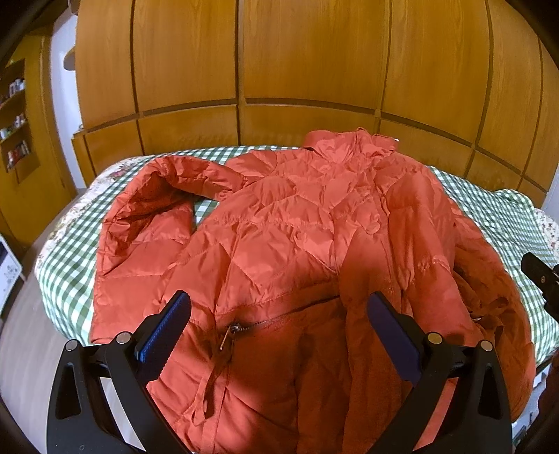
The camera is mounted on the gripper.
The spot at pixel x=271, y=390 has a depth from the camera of 125 mm.
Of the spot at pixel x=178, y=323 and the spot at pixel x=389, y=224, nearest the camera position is the spot at pixel x=178, y=323.
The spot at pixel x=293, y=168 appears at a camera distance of 368 mm.
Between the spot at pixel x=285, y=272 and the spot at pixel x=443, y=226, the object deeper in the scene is the spot at pixel x=285, y=272.
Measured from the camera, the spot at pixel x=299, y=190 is 316 mm away.
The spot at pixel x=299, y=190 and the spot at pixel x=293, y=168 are 73 mm apart.
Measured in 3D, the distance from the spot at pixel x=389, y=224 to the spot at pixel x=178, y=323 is 179 mm.
